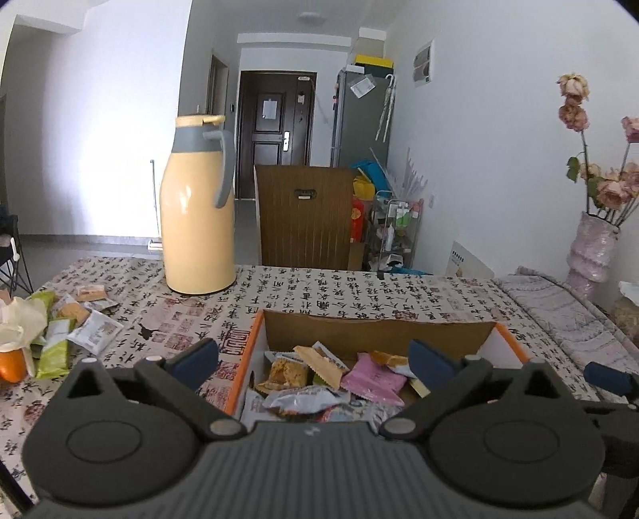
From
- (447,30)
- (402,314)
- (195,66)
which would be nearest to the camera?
(402,314)

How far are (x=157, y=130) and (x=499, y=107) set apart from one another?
8.536ft

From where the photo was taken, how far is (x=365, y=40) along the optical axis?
2.866 m

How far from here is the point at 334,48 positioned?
12.071 ft

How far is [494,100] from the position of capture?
3.415ft

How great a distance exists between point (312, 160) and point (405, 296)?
4.371 metres

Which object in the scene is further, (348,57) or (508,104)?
(348,57)

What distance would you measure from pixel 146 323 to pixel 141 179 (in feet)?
8.440

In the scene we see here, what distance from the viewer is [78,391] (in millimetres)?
62

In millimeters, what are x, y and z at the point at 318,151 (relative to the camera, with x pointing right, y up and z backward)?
(63, 1838, -4499)

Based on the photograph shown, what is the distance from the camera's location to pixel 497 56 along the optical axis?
0.933m

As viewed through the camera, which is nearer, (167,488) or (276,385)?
(167,488)

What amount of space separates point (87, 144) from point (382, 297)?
10.408 feet

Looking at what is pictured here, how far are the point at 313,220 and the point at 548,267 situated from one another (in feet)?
2.983

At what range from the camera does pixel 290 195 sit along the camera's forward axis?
43.74 inches

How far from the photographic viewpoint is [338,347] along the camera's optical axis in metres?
0.376

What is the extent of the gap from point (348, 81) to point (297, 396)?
304.6 centimetres

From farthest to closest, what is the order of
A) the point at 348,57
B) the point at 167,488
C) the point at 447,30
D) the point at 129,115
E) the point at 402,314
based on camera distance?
1. the point at 348,57
2. the point at 129,115
3. the point at 447,30
4. the point at 402,314
5. the point at 167,488

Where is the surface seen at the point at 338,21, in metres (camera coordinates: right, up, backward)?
(0.299, 3.131, -2.834)

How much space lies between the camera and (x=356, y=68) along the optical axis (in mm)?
2497

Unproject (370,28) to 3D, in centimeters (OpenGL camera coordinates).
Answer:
(68.4, 294.3, -276.1)

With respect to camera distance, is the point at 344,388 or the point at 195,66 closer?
the point at 344,388

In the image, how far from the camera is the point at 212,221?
18.56 inches
